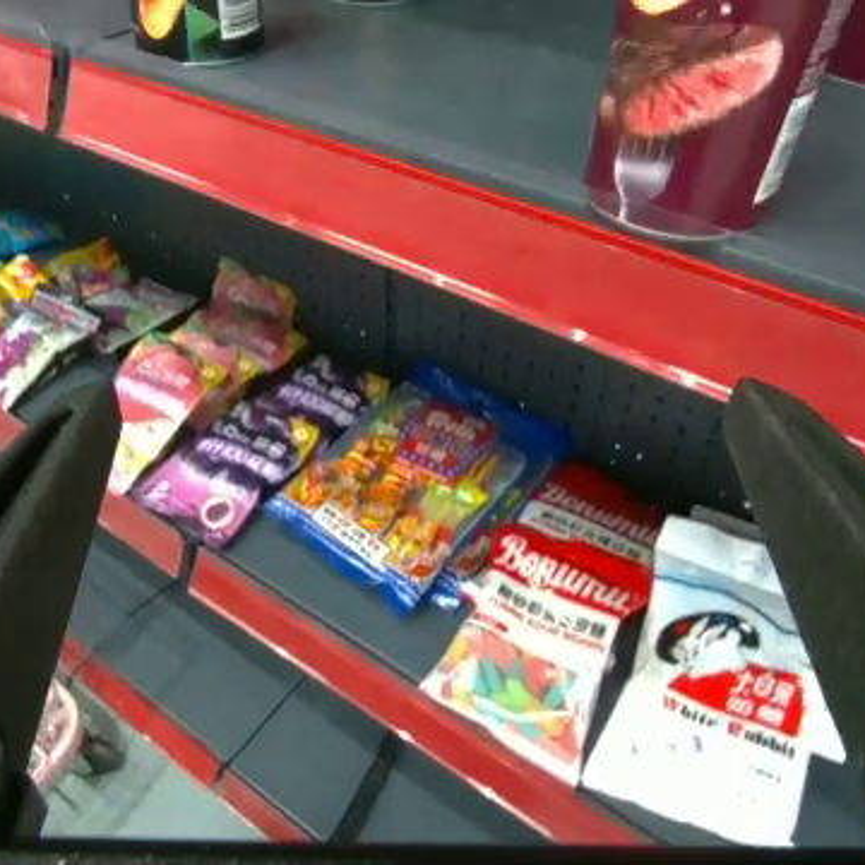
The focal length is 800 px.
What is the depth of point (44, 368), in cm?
84.6
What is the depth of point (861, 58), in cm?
36.9
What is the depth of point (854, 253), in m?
0.268
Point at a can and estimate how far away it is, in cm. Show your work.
Location: (722, 61)
Endpoints: (604, 88), (802, 128)
Size in pixels = √((802 - 604)² + (128 - 88)²) = 202 px
Real size ≈ 6.1 cm
Depth = focal length · real size / size in pixels = 800 · 6.1 / 202 = 24.2 cm
